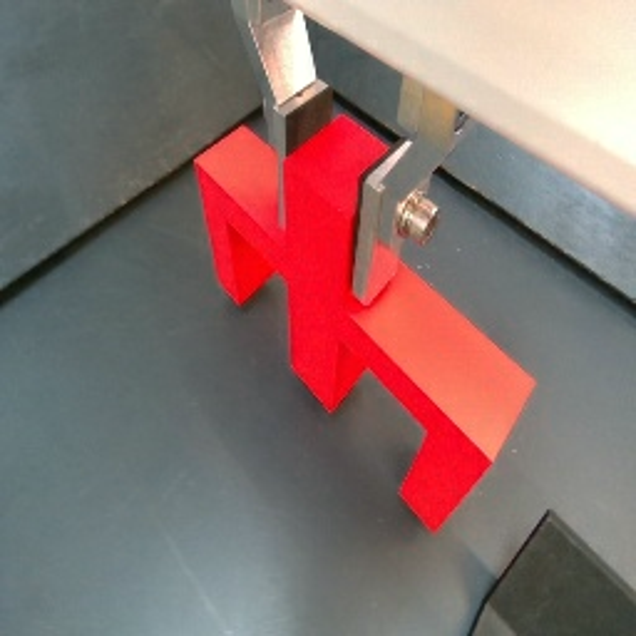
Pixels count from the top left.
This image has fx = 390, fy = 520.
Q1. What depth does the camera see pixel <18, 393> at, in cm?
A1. About 20.9cm

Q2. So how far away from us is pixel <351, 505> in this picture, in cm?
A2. About 18.8cm

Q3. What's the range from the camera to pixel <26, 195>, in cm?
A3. About 23.3cm

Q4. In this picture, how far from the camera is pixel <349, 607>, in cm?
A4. About 16.9cm

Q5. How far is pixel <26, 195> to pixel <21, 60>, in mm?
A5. About 59mm

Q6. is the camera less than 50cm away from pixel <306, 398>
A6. Yes

